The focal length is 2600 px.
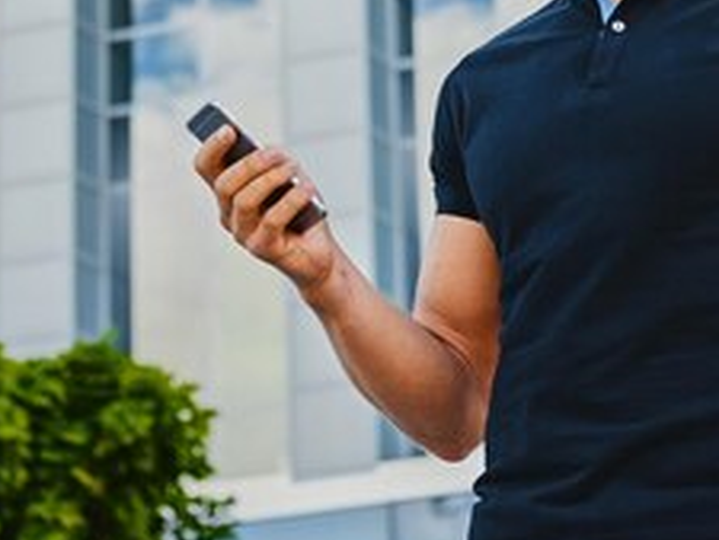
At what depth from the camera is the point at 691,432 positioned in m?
2.25

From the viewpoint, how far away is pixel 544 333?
238 centimetres

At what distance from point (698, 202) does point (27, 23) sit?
22558 mm

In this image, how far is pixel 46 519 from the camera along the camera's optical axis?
17.0 m

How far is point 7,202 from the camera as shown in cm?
2414

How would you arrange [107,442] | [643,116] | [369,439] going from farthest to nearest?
[369,439] > [107,442] > [643,116]

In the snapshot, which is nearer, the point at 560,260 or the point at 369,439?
the point at 560,260

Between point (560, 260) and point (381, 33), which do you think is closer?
point (560, 260)

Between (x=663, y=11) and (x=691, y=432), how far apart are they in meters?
0.44

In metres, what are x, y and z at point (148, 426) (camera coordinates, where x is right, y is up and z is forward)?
(-1.41, -1.04, 17.35)

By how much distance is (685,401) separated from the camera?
2.26 metres

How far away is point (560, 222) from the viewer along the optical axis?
2.40 metres

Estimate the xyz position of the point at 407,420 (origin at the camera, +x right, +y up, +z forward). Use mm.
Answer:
(50, -157, 2723)

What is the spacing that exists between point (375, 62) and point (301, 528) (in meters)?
4.22

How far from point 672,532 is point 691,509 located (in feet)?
0.08

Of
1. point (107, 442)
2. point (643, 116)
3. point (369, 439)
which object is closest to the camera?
point (643, 116)

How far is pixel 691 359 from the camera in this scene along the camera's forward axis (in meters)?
2.28

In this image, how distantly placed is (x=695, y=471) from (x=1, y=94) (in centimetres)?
2259

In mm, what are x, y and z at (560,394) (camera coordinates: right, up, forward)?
(180, -112, 2341)

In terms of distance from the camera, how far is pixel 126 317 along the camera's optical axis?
24.3m

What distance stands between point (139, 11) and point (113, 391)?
8.01 metres

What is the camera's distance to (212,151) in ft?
7.94
